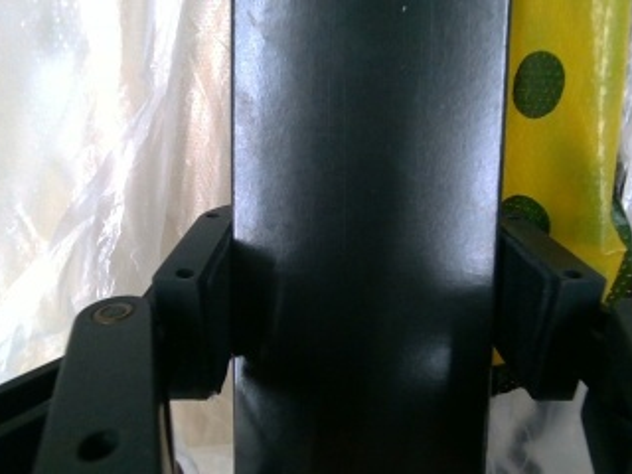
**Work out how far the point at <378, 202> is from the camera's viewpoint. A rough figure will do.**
87 mm

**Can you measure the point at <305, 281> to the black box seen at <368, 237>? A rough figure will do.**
16 mm

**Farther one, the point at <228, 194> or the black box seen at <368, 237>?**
the point at <228, 194>

